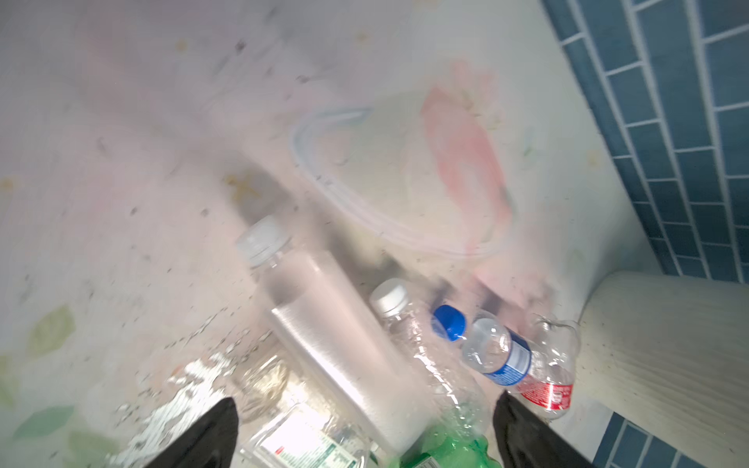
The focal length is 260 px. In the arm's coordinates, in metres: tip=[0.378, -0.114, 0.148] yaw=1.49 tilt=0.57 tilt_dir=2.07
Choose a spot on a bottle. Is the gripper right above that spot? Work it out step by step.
Bottle: pixel (326, 328)
Where the gripper would land: (301, 324)
Error right in the picture ≈ 0.016 m
Error up in the picture ≈ -0.006 m
Picture right, in the arm's axes = (cos(yaw), sin(yaw)) = (cos(1.49), sin(1.49)) = (0.081, 0.997)
Picture up, in the arm's axes = (-sin(yaw), cos(yaw)) = (-0.997, 0.081)
Move = error right * picture right + error up * picture up = 0.016 * (0.081, 0.997) + (-0.006) * (-0.997, 0.081) = (0.007, 0.015) m
New position = tip + move = (0.378, -0.114) + (0.007, 0.015) = (0.385, -0.099) m
Length of the move = sqrt(0.007^2 + 0.015^2) = 0.017 m
Lined up (within 0.02 m)? 0.017 < 0.02, so yes
